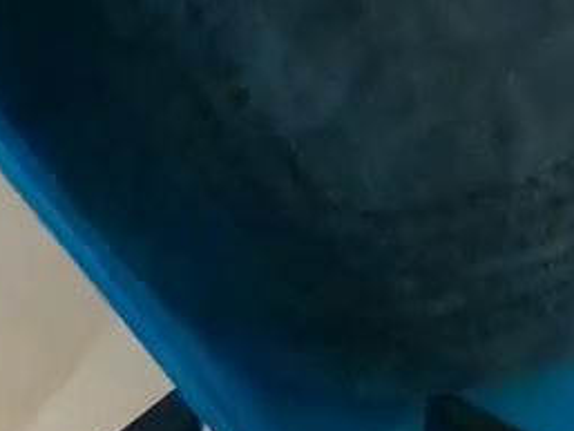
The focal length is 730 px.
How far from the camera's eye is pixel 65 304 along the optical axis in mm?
129

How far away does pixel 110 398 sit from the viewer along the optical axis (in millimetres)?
130

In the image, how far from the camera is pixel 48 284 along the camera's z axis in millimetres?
128

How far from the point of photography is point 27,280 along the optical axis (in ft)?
0.417

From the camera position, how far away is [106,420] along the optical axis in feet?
0.427

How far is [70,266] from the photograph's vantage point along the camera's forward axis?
12.9cm

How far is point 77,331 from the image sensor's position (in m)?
0.129

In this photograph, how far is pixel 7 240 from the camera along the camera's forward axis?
0.126 metres
